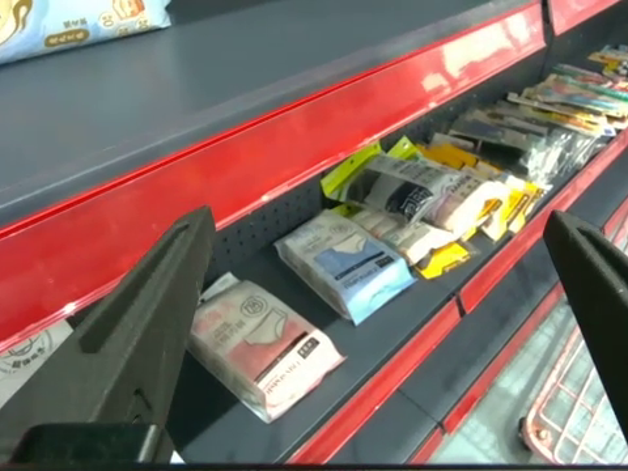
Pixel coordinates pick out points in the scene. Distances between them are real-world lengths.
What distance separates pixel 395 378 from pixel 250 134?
45.9 centimetres

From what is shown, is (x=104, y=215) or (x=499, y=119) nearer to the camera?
(x=104, y=215)

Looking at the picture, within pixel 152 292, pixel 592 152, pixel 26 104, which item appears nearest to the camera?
pixel 152 292

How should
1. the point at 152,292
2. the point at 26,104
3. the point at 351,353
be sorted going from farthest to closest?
the point at 351,353 > the point at 26,104 > the point at 152,292

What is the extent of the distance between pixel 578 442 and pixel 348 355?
2.105 feet

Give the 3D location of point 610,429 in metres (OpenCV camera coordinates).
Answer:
(0.653, 0.428, 0.896)

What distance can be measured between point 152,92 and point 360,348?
1.440 ft

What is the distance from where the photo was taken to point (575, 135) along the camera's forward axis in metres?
0.863

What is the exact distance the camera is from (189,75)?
24.7cm

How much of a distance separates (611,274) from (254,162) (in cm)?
16.9

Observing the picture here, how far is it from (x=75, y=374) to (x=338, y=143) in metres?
0.200

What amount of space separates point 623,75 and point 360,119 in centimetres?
123.9

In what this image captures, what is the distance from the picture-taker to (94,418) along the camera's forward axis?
73 mm

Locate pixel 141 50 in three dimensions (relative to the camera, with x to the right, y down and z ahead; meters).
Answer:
(-0.106, -0.115, 0.282)

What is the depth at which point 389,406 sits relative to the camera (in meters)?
0.891

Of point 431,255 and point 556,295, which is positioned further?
point 556,295

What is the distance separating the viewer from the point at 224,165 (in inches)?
8.52

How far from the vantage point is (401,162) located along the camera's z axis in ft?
2.441

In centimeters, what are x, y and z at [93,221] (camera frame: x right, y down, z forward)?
(-9.1, -0.6, 19.0)

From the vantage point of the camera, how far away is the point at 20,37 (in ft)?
0.857

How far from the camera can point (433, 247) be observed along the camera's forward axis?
2.230 feet

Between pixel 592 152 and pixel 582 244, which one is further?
pixel 592 152

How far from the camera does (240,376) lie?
1.705 ft
